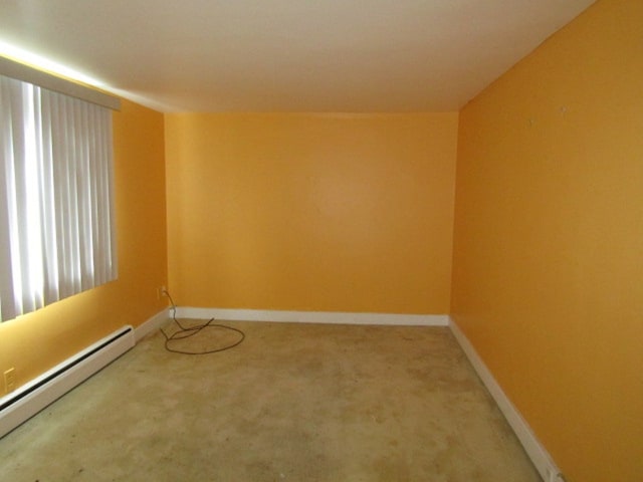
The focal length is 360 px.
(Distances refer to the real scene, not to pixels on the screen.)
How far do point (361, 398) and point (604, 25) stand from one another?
2.39 metres

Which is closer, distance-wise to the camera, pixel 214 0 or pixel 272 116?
pixel 214 0

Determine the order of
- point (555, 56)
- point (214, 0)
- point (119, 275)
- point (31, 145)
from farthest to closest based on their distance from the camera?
point (119, 275) → point (31, 145) → point (555, 56) → point (214, 0)

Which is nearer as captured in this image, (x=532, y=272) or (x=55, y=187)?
(x=532, y=272)

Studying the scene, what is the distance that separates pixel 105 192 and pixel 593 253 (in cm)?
319

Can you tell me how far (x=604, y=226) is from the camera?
4.70 ft

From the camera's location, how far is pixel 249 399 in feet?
8.30

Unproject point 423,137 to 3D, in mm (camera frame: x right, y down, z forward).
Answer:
(1050, -1071, 3756)

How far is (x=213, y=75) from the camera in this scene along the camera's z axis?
8.39 feet

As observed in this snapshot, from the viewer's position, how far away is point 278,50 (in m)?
2.08

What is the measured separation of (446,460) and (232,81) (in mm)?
2803

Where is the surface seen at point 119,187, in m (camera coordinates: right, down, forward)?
(-1.76, -0.47, 3.16)

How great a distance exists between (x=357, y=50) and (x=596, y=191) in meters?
1.39

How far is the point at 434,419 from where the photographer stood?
2.31 m

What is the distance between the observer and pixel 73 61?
2316 mm

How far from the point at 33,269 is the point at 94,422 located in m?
1.01

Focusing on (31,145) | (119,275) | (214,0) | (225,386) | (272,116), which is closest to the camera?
(214,0)

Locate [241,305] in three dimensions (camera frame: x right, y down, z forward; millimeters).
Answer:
(-895, 726, 4086)

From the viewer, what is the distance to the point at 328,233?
13.0ft

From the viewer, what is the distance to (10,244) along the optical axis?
2062 mm

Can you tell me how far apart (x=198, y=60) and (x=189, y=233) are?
2.18 meters

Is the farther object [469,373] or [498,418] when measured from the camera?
[469,373]

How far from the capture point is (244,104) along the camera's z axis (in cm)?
346
